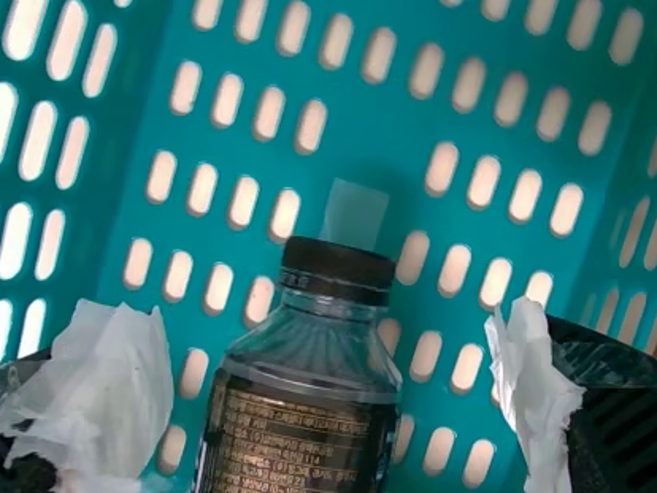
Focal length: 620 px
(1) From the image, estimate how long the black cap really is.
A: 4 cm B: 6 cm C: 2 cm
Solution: A: 4 cm
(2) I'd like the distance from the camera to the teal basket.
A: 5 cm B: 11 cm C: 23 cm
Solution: C: 23 cm
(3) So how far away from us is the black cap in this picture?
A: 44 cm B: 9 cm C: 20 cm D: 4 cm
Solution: C: 20 cm
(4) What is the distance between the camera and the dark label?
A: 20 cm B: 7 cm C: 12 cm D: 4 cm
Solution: A: 20 cm
